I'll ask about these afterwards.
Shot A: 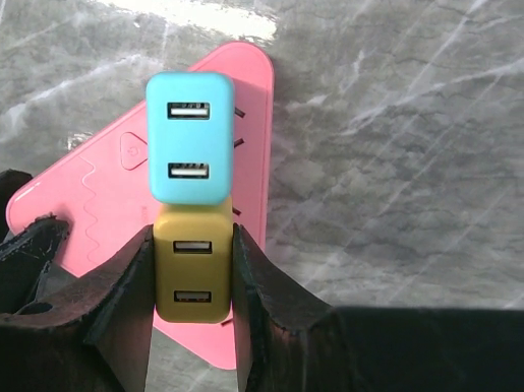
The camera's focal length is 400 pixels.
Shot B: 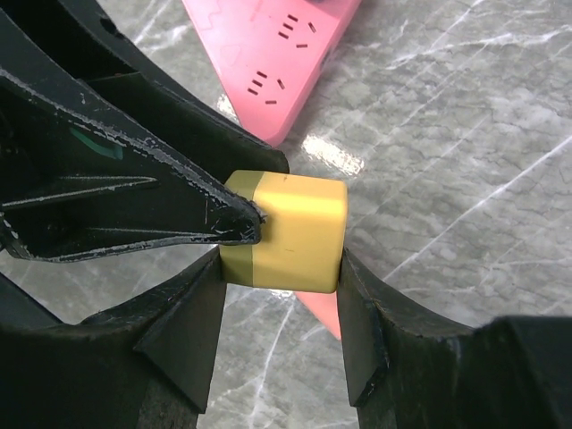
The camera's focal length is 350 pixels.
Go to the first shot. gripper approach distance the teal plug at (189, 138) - 6 mm
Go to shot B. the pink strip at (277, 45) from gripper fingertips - 151 mm
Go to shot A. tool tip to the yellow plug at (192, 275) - 24 mm
